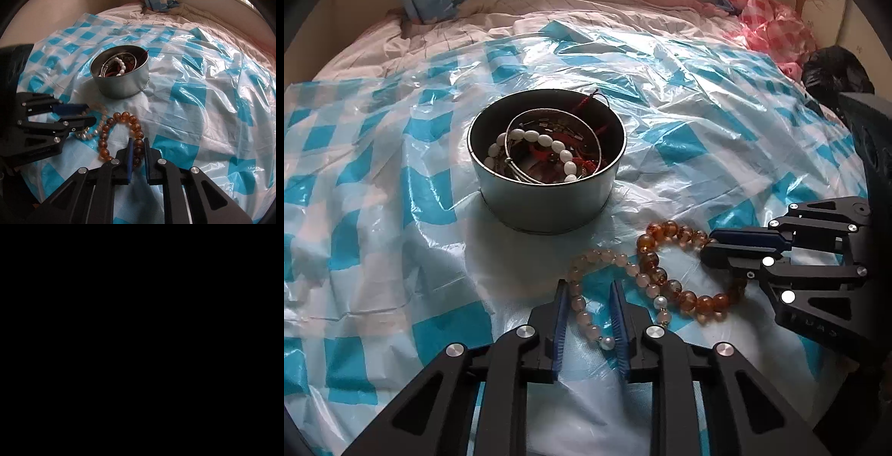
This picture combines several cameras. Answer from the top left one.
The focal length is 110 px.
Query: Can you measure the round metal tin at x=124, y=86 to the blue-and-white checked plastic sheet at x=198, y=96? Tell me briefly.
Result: Just about 11 centimetres.
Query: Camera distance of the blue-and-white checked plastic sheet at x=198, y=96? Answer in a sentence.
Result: It's 14 centimetres away.
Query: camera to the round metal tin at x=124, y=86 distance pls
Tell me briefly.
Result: Approximately 15 centimetres.
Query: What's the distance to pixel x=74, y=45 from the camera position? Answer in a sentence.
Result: The depth is 30 centimetres.
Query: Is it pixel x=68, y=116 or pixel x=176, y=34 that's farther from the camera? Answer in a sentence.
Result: Pixel x=176, y=34 is the farther one.
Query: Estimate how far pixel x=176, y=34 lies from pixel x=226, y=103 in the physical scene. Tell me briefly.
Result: 35 centimetres or so.
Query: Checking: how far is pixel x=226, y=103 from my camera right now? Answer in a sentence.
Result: It's 12 centimetres away.
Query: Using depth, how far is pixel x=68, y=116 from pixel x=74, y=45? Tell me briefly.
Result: Straight line: 36 centimetres.
